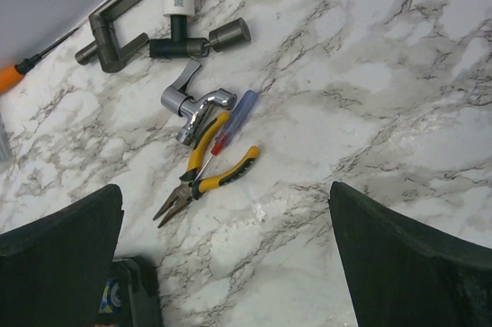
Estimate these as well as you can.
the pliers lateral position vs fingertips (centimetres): left by 5
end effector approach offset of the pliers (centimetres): 15
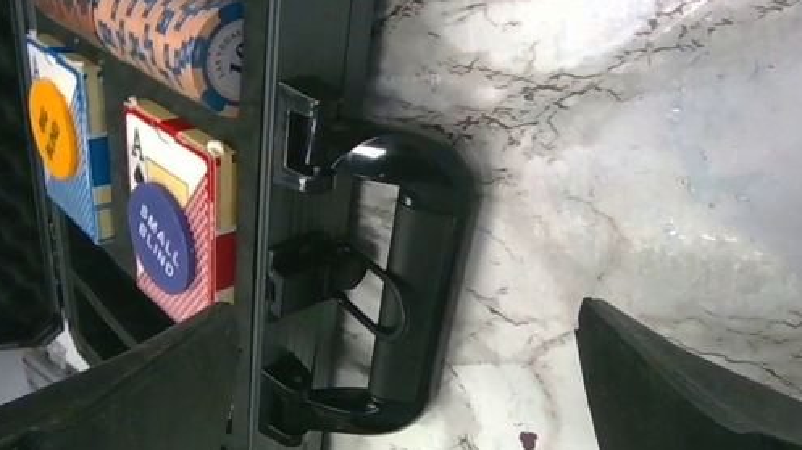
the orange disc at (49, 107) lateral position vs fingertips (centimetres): left by 18
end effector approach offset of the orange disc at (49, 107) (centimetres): 16
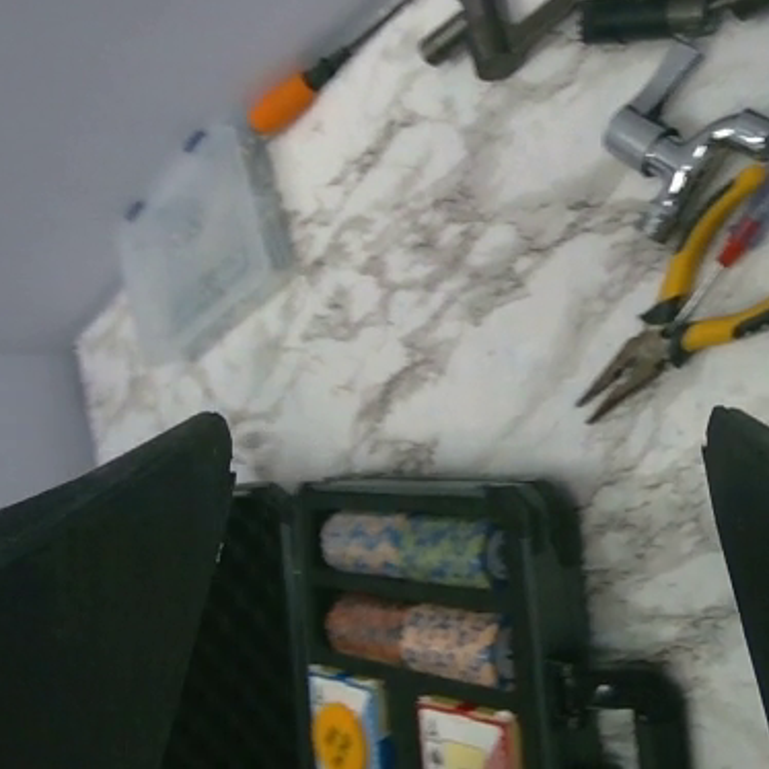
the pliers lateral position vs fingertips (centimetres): right by 9
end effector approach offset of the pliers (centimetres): 18
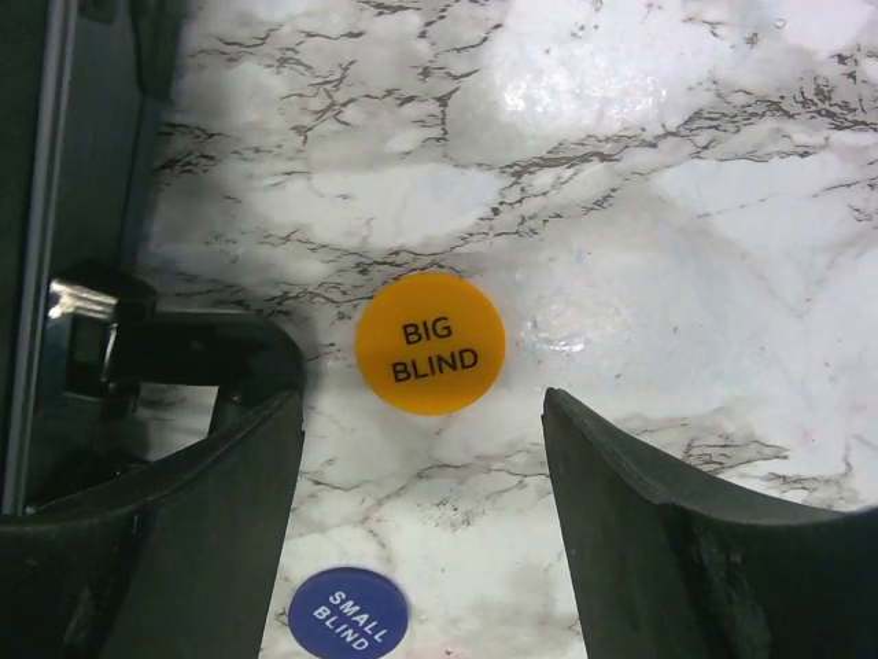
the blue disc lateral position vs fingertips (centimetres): left by 3
